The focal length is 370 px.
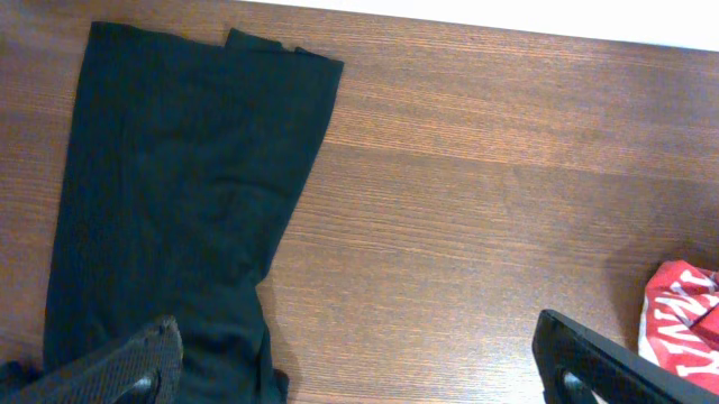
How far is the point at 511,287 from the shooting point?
367mm

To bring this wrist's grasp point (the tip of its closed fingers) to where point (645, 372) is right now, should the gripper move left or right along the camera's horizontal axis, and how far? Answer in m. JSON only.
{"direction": "right", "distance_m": 0.051}

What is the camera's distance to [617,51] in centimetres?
39.6

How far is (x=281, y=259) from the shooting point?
36.4 centimetres

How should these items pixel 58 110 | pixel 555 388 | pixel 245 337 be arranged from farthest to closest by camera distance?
pixel 58 110 > pixel 245 337 > pixel 555 388

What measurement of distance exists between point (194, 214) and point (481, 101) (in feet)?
1.041

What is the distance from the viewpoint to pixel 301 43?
0.389 m

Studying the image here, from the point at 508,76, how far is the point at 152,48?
14.86 inches

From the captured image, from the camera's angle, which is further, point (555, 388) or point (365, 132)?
point (365, 132)

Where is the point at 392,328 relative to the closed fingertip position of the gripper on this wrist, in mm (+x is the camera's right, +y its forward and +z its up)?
(33, 265, -91)

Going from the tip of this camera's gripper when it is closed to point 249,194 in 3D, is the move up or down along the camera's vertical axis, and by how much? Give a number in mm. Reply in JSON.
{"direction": "up", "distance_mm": 41}

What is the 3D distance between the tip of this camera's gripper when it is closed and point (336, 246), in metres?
0.273

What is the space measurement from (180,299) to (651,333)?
17.78 inches

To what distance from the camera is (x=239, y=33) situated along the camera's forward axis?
1.261ft

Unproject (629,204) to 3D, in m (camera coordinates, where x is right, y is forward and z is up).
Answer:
(0.283, 0.380, -0.003)

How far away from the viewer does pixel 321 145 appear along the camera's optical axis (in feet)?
1.241

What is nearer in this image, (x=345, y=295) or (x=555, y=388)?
(x=555, y=388)

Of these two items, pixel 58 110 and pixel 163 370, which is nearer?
pixel 163 370

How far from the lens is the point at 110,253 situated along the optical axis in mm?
353

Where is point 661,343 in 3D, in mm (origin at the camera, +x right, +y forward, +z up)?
(281, 338, -133)

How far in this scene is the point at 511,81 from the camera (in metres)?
0.391

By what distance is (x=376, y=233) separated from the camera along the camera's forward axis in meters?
0.370

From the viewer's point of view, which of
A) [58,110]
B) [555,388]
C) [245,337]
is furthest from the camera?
[58,110]

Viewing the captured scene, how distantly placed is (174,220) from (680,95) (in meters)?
0.549

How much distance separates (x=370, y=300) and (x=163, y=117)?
0.280 metres

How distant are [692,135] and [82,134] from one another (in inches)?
25.22

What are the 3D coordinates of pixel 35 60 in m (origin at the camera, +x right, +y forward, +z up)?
(-0.342, 0.381, 0.150)
